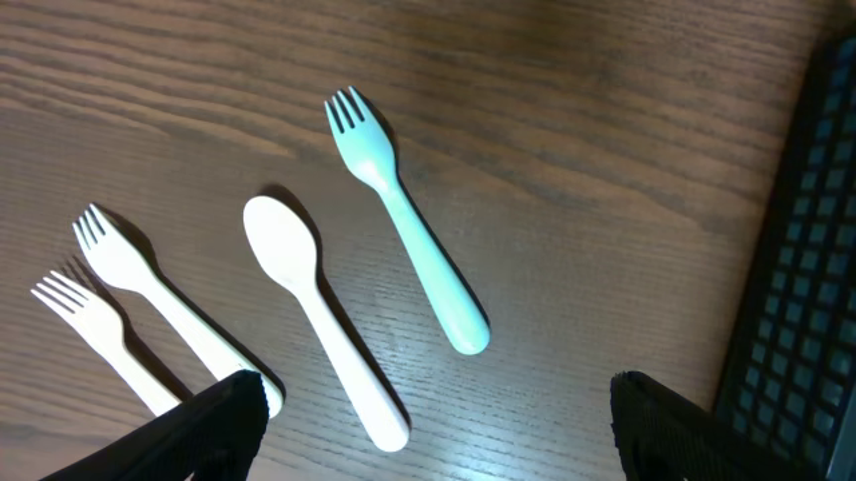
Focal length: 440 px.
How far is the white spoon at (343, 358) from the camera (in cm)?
24.5
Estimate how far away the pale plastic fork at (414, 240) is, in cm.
23.8
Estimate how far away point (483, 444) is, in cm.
24.8
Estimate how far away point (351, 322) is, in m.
0.246
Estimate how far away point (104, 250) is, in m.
0.241
